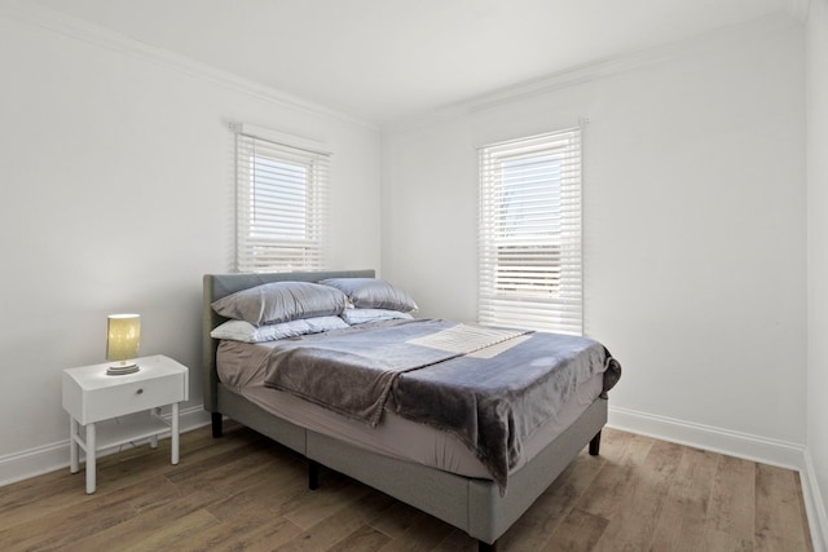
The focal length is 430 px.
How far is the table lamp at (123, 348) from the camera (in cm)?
247.4
